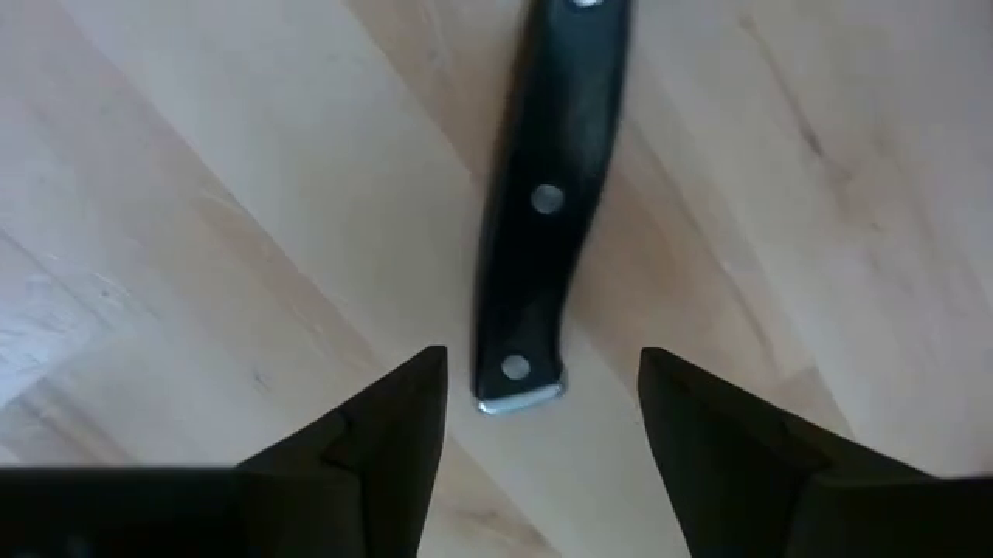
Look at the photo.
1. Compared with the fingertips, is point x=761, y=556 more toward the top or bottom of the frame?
Point x=761, y=556 is closer to the bottom edge than the fingertips.
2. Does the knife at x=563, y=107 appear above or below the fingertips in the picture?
In the picture, the knife at x=563, y=107 is above the fingertips.
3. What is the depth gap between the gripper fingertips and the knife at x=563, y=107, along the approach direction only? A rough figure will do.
Around 1 cm to go.
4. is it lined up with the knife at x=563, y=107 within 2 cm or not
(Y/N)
N
